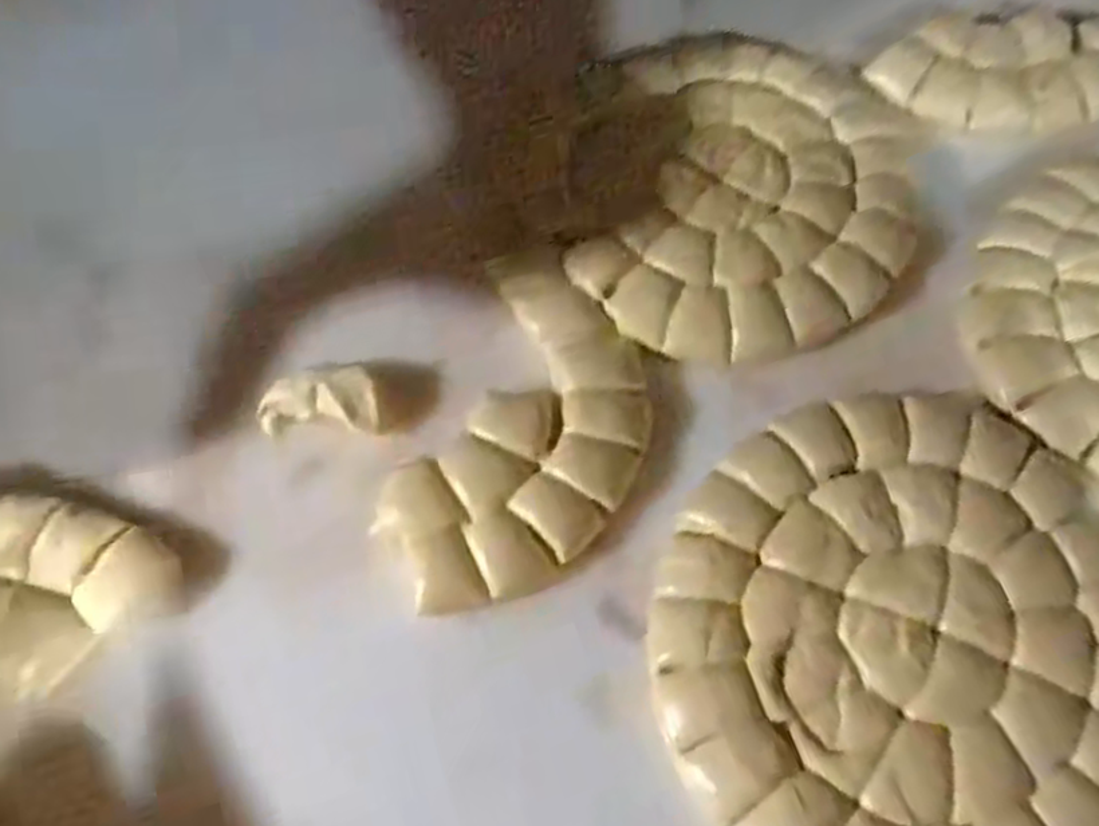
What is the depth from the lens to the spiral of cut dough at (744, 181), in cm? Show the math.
Edge pixels: (565, 253), (914, 250)
True size parallel to the image plane ≈ 23.4 cm
Apparent size = √((914 − 565)² + (253 − 250)²) = 349 px
Focal length ≈ 940 px
Depth = focal length × true size / apparent size = 940 × 23.4 / 349 = 63.0 cm
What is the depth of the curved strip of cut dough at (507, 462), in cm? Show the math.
Edge pixels: (592, 297), (430, 614)
True size parallel to the image plane ≈ 21.3 cm
Apparent size = √((592 − 430)² + (614 − 297)²) = 356 px
Depth = focal length × true size / apparent size = 940 × 21.3 / 356 = 56.2 cm
